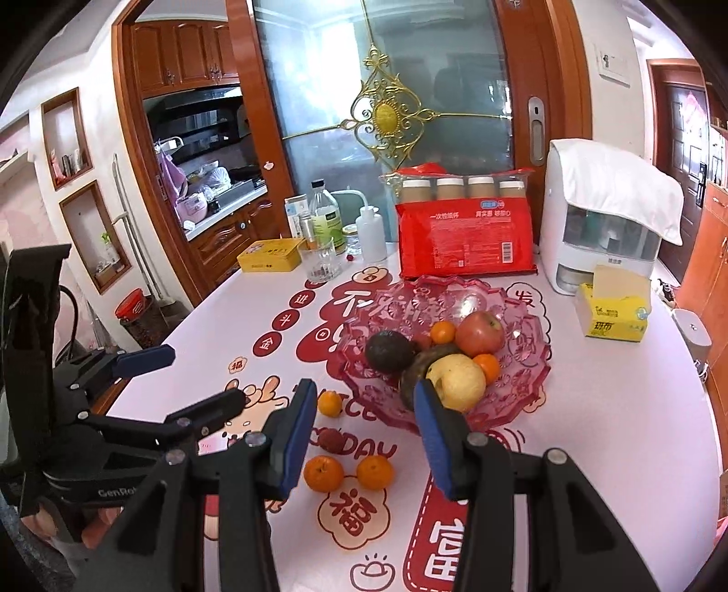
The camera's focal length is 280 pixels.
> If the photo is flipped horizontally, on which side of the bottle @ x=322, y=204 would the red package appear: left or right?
left
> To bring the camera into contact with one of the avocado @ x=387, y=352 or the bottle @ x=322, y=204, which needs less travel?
the avocado
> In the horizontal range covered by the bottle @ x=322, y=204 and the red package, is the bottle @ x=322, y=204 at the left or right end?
left
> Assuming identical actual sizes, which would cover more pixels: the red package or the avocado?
the avocado
